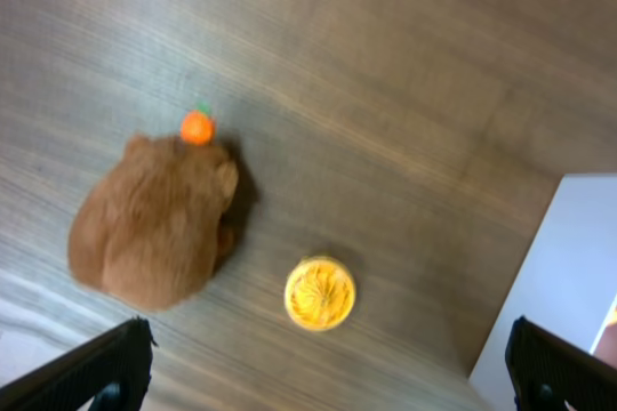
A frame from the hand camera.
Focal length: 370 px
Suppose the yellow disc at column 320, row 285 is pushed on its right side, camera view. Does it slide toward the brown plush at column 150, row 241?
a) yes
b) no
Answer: a
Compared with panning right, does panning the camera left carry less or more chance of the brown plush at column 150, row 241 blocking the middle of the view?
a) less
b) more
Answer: b
